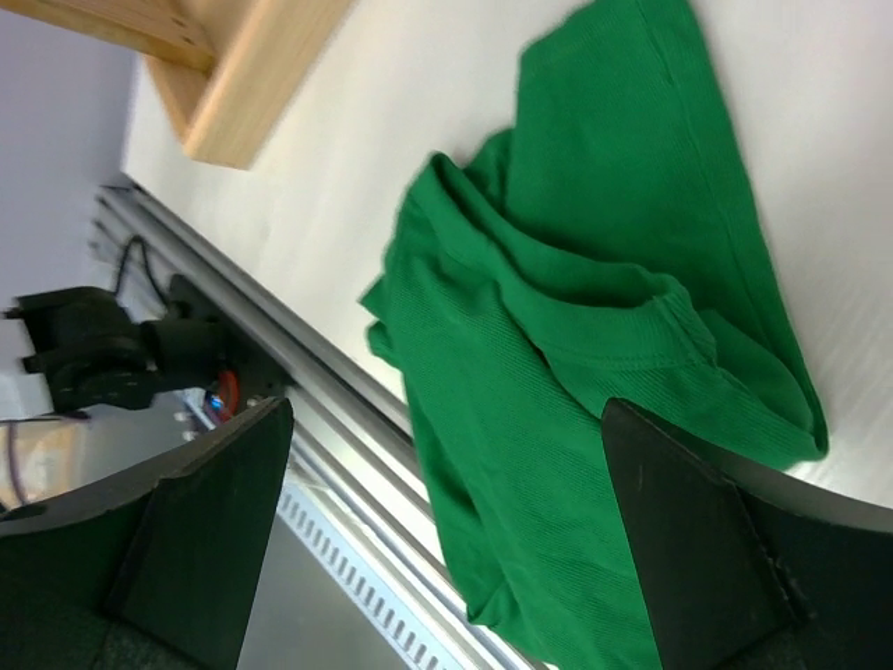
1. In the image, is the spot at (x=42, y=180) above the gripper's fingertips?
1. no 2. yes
2
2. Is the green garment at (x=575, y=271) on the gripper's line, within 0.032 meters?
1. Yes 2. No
2
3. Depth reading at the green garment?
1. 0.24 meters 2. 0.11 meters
1
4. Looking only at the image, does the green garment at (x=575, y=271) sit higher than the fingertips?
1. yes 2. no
1
